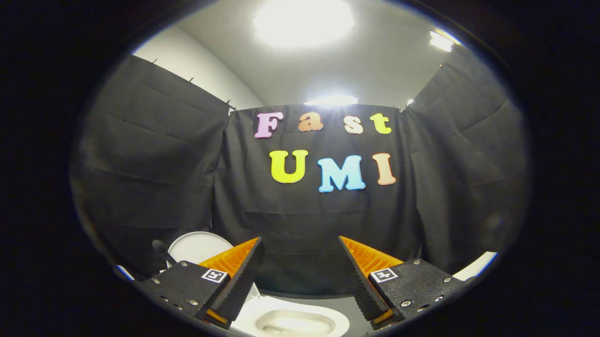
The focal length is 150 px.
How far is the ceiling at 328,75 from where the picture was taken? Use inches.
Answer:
Around 97.9 in
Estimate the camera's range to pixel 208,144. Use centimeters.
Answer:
Around 124.2 cm
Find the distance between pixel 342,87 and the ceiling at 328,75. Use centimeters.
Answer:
Around 49.6 cm
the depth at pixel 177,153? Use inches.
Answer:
Around 35.1 in
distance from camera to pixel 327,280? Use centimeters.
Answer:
Around 89.0 cm
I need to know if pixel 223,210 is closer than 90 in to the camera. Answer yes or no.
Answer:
Yes
